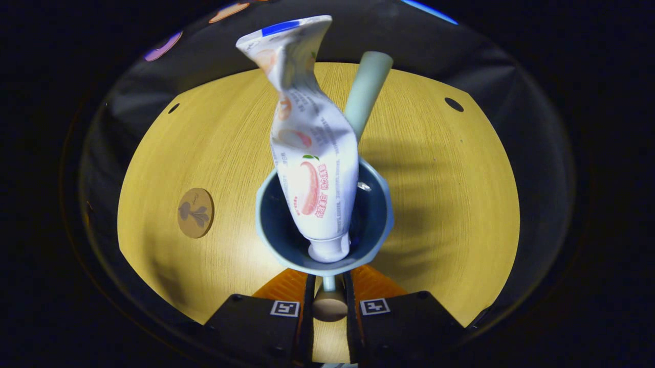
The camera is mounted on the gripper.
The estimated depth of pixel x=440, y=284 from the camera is 0.142 metres.
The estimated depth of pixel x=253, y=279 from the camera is 0.156 metres.
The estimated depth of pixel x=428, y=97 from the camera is 0.264 metres.
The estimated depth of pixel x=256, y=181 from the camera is 0.200 metres.
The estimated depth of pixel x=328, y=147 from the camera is 0.067 metres.
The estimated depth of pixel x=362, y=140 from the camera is 0.219 metres.
